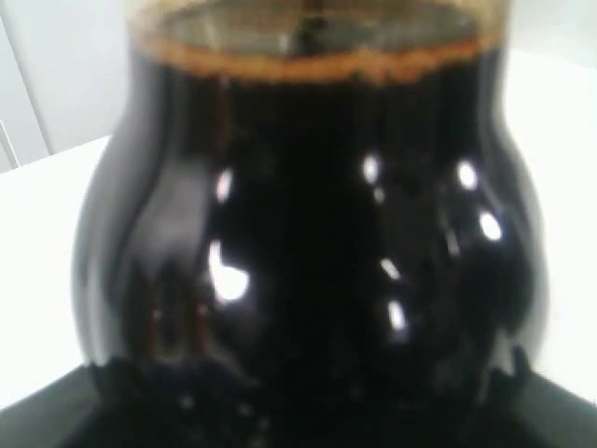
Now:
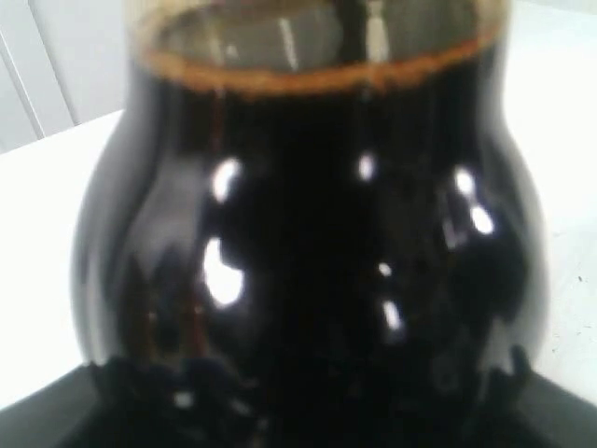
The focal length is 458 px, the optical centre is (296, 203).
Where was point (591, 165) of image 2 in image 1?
[550, 210]
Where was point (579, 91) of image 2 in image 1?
[541, 134]
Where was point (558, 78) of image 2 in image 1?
[521, 120]
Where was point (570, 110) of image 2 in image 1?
[532, 153]
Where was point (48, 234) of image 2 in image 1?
[20, 270]
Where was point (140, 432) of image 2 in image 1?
on the gripper
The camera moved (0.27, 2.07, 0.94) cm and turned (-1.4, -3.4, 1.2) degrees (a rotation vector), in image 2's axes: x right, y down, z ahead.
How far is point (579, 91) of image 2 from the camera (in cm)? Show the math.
Same point in image 1: (541, 134)
Lens distortion: small
Corrected for the turn = (541, 134) rotated by (1.4, 3.4, -1.2) degrees = (577, 114)
Parallax in y = 114 - 91 = 23 px
Pixels from centre = 114 - 203 = -89 px
Depth = (focal length · move down - pixels from centre · move ahead) / parallax = (458 · 2.07 - (-89) · 0.94) / 23 = (948.06 - (-83.66)) / 23 = 1031.72 / 23 = 44.9 cm
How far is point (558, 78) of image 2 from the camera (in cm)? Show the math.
Same point in image 1: (521, 120)
Lens distortion: small
Corrected for the turn = (521, 120) rotated by (1.4, 3.4, -1.2) degrees = (555, 100)
Parallax in y = 100 - 78 = 22 px
Pixels from centre = 100 - 203 = -103 px
Depth = (focal length · move down - pixels from centre · move ahead) / parallax = (458 · 2.07 - (-103) · 0.94) / 22 = (948.06 - (-96.82)) / 22 = 1044.88 / 22 = 47.5 cm
